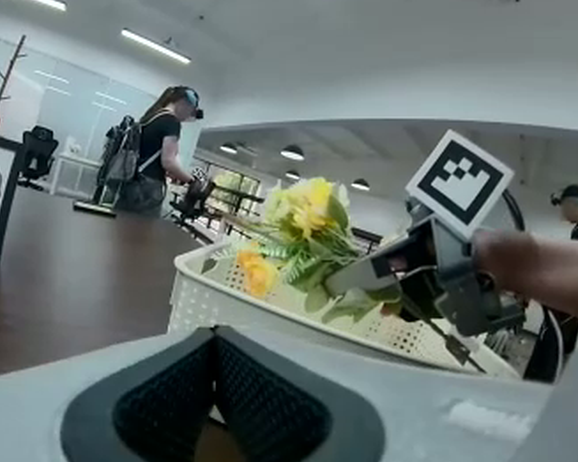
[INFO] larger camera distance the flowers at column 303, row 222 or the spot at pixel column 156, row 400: flowers at column 303, row 222
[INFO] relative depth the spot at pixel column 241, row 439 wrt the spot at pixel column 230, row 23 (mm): -3296
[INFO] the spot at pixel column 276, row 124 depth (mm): 3777
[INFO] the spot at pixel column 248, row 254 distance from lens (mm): 276
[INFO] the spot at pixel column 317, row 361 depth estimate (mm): 89
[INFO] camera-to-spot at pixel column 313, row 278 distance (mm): 294
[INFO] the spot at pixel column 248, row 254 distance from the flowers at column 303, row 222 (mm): 69
